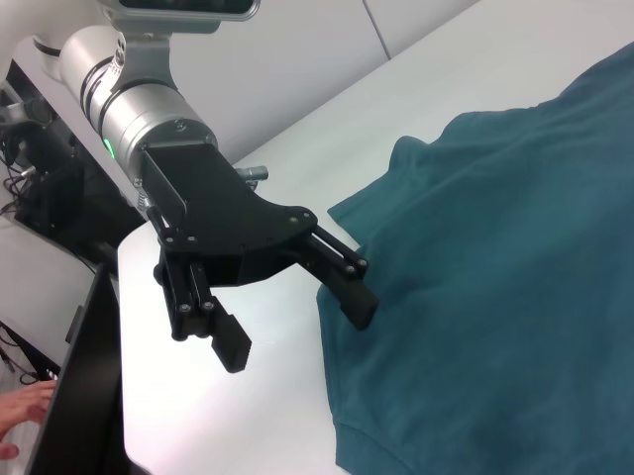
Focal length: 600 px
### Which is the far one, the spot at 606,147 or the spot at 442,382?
Seen from the camera, of the spot at 606,147 and the spot at 442,382 the further one is the spot at 606,147.

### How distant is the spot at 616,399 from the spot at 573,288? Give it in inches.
The spot at 573,288 and the spot at 616,399 are 3.1 inches apart.

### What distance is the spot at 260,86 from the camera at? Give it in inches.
As far as I can tell, the spot at 260,86 is 30.5 inches from the camera.

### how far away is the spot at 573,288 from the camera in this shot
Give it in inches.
The camera is separated from the spot at 573,288 by 13.7 inches.

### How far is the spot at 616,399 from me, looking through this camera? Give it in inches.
The spot at 616,399 is at a depth of 11.3 inches.

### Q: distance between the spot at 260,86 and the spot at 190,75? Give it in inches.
The actual distance between the spot at 260,86 and the spot at 190,75 is close to 3.5 inches.

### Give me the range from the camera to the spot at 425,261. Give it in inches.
The distance from the camera to the spot at 425,261 comes out to 16.8 inches.

